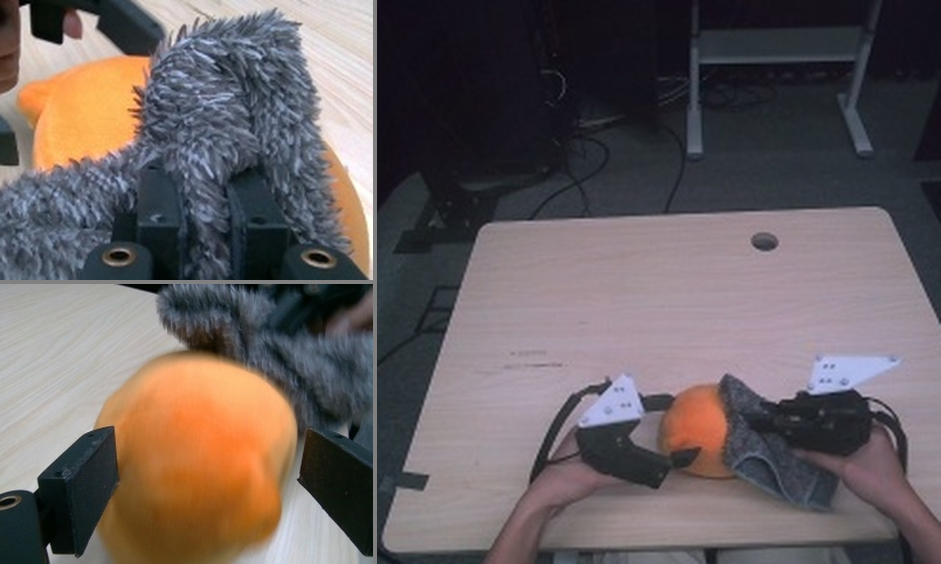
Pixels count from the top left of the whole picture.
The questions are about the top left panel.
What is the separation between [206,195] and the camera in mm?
83

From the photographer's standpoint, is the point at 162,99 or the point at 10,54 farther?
the point at 10,54

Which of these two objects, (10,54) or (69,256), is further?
(10,54)

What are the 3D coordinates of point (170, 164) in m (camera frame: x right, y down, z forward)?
(-0.004, 0.005, 0.089)

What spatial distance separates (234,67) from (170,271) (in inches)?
1.83

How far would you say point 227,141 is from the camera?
8.7 cm

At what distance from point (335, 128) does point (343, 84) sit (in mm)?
47

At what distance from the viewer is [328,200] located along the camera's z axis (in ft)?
0.308

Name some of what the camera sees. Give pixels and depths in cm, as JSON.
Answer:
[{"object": "grey fluffy cloth", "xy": [227, 94], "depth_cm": 9.2}]

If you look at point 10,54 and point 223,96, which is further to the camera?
point 10,54

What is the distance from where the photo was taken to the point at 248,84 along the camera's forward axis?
0.306 ft

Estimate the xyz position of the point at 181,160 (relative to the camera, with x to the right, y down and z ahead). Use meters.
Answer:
(-0.001, 0.004, 0.087)

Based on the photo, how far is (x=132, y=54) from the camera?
0.639ft

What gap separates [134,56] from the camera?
0.629 feet

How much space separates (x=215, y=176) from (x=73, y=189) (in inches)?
1.29

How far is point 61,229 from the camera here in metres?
0.088

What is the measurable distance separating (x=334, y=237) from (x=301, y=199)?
0.011 m

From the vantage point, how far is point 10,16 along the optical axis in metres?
0.209
